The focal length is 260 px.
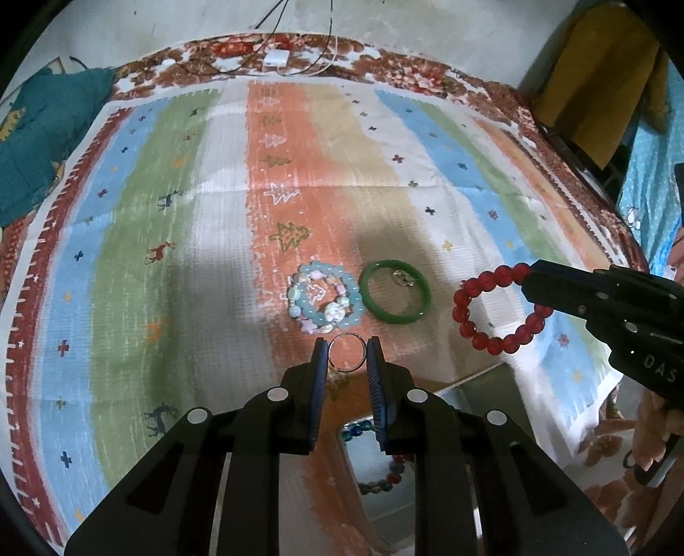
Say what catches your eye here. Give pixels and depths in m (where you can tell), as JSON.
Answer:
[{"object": "white box", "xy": [277, 57]}, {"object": "thin silver ring", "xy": [347, 340]}, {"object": "green bangle", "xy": [395, 297]}, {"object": "small charm", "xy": [403, 277], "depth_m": 0.277}, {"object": "tray", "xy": [491, 385], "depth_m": 0.177}]

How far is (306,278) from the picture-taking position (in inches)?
9.72

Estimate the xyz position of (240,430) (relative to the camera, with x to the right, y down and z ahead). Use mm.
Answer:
(-30, 41, 61)

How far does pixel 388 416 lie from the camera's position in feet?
0.237

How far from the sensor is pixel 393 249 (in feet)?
0.962

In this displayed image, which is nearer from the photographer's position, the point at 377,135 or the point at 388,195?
the point at 388,195

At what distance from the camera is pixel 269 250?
0.257 meters

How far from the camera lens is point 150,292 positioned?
200 mm

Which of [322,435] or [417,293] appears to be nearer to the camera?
[322,435]

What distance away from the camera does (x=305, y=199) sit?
0.303m

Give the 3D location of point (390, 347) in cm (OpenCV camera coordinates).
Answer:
(4.0, 5.9, 23.3)

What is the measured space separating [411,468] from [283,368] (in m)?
0.140

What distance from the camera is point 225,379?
18.3cm

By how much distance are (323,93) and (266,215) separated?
1.359ft

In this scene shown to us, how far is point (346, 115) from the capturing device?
1.466 feet

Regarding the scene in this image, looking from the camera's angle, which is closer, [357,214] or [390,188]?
[357,214]

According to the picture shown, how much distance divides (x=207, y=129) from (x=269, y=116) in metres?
0.115

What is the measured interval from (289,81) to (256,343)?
0.614 metres
